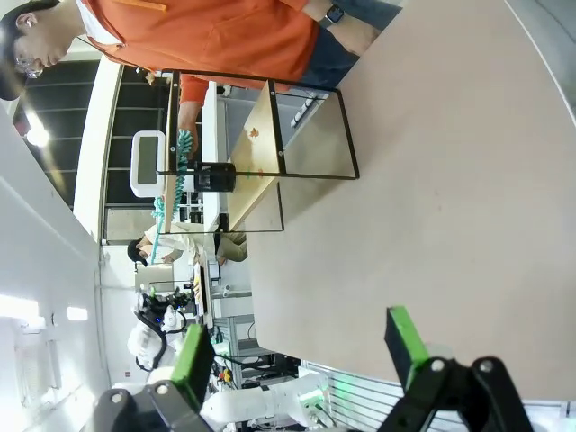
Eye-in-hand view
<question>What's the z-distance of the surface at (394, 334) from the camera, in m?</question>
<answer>The surface at (394, 334) sits about 0.119 m away.</answer>
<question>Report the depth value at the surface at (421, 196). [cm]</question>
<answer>I'd say 44.8 cm.</answer>
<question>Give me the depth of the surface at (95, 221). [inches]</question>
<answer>Looks like 212.7 in.</answer>
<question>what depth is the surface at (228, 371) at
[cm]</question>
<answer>Close to 227.6 cm.</answer>
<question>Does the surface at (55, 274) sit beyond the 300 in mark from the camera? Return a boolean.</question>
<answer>false</answer>
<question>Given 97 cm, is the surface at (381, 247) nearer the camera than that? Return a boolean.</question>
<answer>true</answer>
